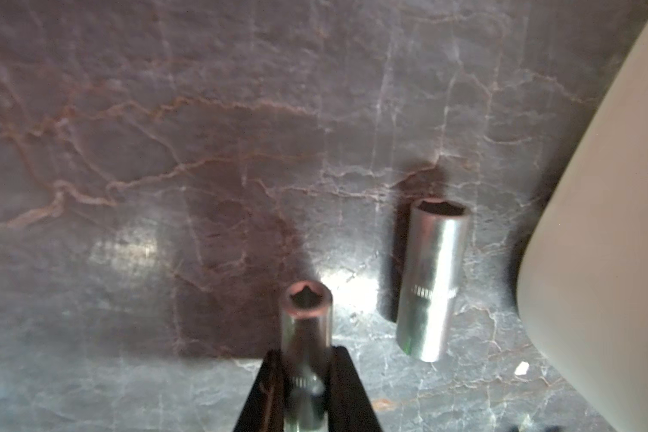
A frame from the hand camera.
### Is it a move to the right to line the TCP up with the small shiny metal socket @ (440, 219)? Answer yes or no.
yes

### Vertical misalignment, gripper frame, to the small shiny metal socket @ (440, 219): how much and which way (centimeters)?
up: 4.6 centimetres

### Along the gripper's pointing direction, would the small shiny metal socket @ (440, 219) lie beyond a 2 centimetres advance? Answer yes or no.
no

